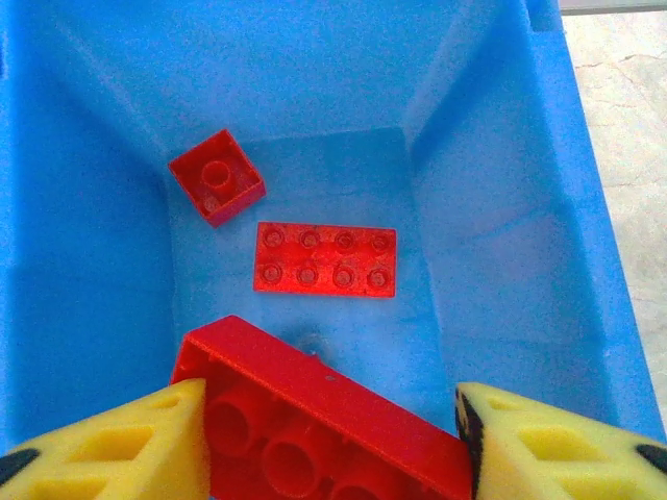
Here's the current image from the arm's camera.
Can you tell if the long red brick at (324,427) is more than 6 centimetres away from the camera? yes
i need the depth for the flat red brick at (325,259)
(Unit: cm) Number only. 18.9
What depth would a depth sensor at the camera report for the surface at (152,339) in cm? Number only. 16.2
